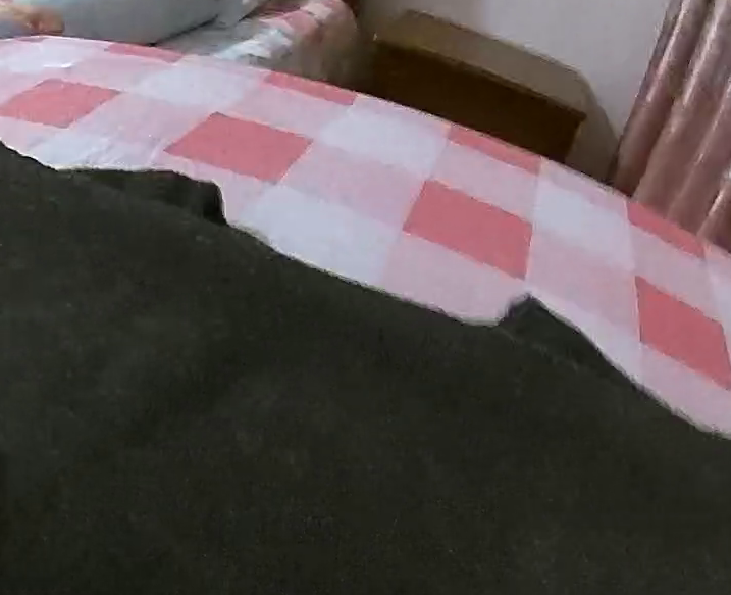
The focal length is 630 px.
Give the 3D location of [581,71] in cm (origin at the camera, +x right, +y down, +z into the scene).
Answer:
(58.7, -59.8, 150.6)

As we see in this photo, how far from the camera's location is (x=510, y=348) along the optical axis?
7.26 inches

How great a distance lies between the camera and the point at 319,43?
122.2 centimetres

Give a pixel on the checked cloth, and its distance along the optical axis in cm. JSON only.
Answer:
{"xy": [472, 225], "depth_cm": 28.0}

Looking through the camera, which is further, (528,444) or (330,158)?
(330,158)

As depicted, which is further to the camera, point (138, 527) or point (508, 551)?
point (508, 551)

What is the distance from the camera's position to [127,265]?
171 millimetres

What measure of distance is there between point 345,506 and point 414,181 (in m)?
0.201

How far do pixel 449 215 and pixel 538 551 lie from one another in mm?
175

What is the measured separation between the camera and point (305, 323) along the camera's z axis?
17.0 centimetres

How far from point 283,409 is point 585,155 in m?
1.674

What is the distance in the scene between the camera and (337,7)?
1369mm

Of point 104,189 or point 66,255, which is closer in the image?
point 66,255

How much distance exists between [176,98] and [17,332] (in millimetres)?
216

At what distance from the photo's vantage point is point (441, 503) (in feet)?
0.444

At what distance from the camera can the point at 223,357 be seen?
0.153 meters

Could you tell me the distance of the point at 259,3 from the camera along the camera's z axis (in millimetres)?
1198

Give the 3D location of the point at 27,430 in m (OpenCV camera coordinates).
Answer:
(-0.072, 0.027, 0.119)
